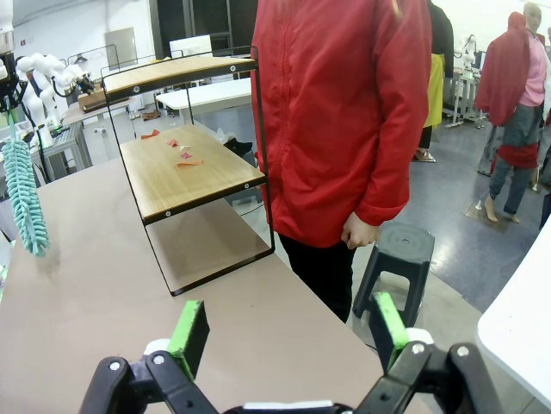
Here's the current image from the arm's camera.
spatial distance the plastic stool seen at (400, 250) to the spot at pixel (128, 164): 40.9 inches.
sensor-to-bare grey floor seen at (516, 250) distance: 61.3 inches.
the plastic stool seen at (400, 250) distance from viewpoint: 46.7 inches.
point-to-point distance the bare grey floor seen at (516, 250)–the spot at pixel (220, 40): 299.0 inches.
